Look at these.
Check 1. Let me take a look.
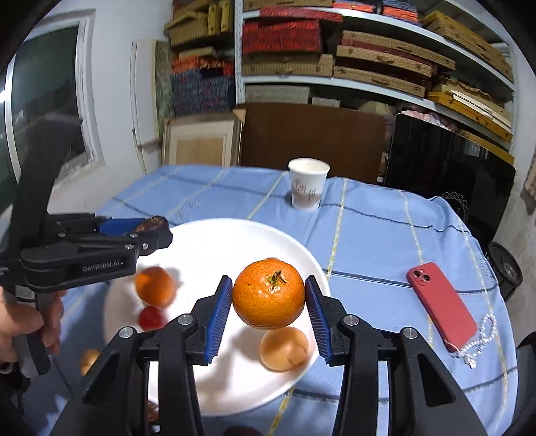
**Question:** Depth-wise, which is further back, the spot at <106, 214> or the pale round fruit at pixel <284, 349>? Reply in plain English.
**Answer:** The spot at <106, 214> is farther.

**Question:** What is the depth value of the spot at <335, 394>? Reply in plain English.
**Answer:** That's 142 millimetres.

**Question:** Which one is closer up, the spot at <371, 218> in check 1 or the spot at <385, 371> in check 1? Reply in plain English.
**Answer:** The spot at <385, 371> in check 1 is in front.

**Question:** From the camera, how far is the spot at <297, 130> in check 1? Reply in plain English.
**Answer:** It's about 1072 millimetres away.

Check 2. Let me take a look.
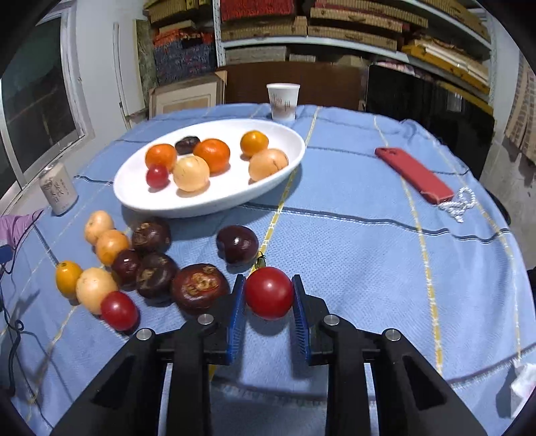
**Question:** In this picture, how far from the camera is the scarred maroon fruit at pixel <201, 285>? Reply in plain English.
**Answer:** It's about 127 millimetres away.

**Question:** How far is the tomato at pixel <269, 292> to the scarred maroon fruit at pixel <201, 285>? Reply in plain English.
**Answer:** The distance is about 49 millimetres.

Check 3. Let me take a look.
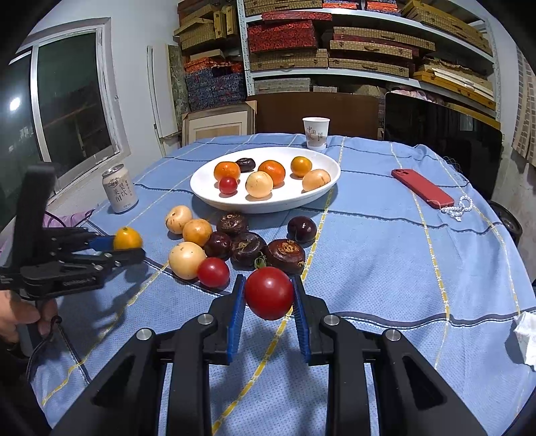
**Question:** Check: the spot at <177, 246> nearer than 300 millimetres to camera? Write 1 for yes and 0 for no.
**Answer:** 1

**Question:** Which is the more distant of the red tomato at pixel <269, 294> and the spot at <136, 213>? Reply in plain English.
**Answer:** That would be the spot at <136, 213>.

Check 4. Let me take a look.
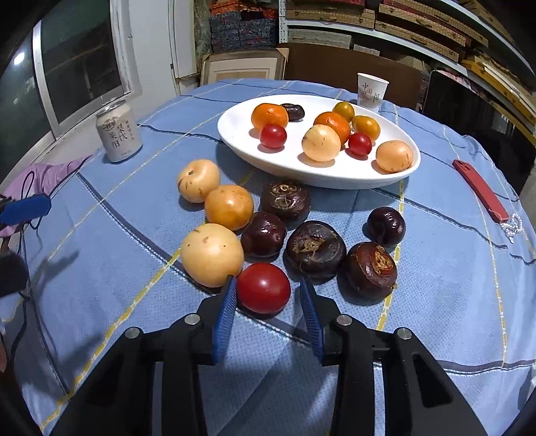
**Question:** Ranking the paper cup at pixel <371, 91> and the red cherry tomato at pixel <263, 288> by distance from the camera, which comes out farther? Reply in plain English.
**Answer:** The farther one is the paper cup.

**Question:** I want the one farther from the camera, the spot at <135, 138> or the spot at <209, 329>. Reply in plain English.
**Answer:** Looks like the spot at <135, 138>.

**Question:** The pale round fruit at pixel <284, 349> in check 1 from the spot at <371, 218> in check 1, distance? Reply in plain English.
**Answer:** Somewhere around 311 millimetres.

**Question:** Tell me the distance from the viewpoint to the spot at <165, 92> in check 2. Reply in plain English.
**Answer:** It's about 1122 millimetres away.

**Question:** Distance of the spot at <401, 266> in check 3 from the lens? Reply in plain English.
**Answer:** Depth: 192 millimetres.

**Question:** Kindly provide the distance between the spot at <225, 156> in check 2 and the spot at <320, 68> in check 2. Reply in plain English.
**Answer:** approx 1127 millimetres

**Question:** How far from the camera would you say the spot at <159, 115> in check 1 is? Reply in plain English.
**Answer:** Roughly 1231 millimetres.

